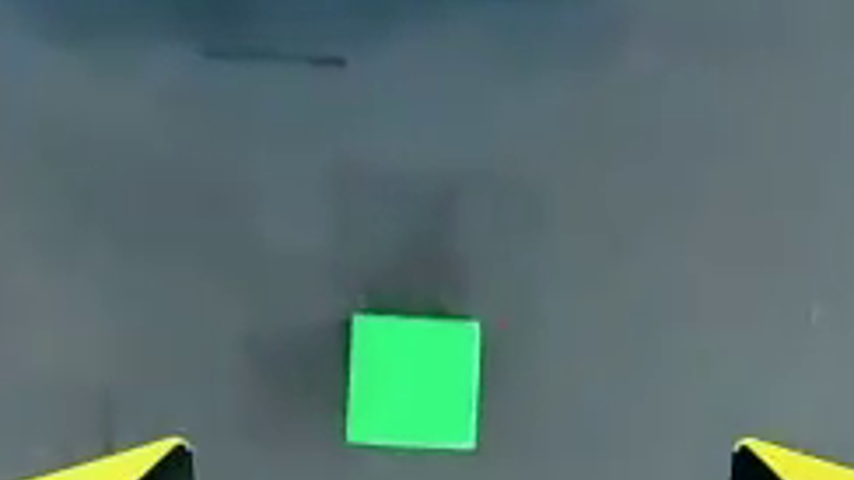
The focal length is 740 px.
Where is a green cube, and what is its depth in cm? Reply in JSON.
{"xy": [414, 366], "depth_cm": 16.0}
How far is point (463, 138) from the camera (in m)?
0.197
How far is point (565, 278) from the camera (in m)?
0.194
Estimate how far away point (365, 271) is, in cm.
19.0
